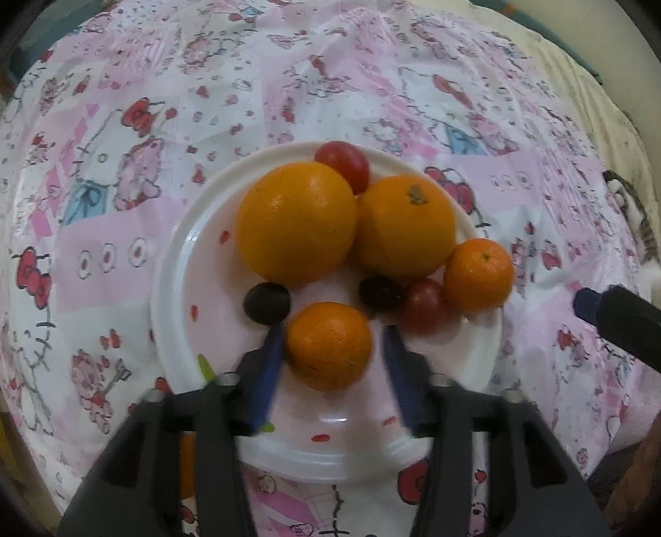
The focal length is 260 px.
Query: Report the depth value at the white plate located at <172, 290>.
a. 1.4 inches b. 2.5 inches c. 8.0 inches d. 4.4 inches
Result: d. 4.4 inches
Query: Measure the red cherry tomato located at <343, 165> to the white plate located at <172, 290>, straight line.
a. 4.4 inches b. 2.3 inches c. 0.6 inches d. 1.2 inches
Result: a. 4.4 inches
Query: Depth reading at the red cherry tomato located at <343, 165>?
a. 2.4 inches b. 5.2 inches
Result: b. 5.2 inches
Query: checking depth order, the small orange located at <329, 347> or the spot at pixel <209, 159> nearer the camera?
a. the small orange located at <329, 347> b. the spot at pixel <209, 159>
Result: a. the small orange located at <329, 347>
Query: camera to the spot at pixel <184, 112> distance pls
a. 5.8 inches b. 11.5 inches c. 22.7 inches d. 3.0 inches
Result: a. 5.8 inches
